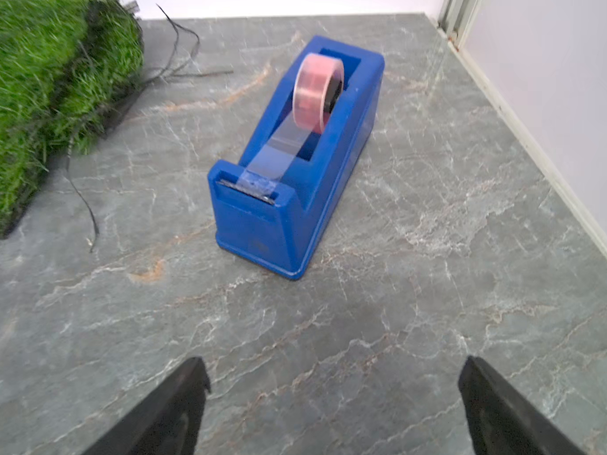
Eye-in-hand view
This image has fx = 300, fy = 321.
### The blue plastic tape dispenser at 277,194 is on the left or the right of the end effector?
left

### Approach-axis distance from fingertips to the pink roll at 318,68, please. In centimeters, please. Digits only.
13.5

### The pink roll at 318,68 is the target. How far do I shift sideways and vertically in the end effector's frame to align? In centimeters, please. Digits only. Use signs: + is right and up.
-0.9, 7.8

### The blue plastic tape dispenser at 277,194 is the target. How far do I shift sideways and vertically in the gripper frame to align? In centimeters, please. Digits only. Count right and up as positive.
-2.7, 2.9

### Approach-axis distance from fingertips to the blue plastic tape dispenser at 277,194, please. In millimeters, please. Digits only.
70

